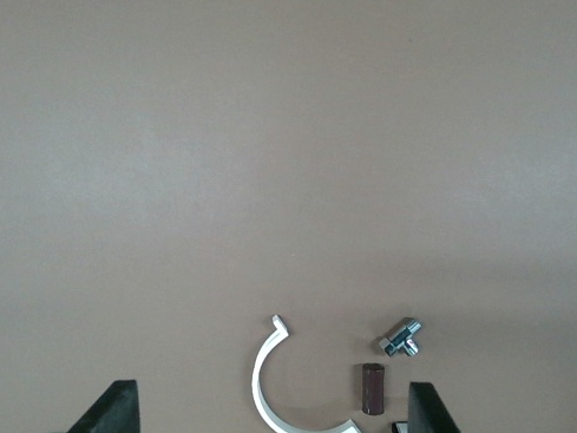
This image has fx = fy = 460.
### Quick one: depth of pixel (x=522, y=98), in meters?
0.601

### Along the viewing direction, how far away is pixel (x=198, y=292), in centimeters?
60.3

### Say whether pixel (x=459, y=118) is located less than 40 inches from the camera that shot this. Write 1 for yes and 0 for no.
1

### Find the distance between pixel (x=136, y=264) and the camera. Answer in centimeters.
60.3

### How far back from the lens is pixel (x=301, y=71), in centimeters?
60.1

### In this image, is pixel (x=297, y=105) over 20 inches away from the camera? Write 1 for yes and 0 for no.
1

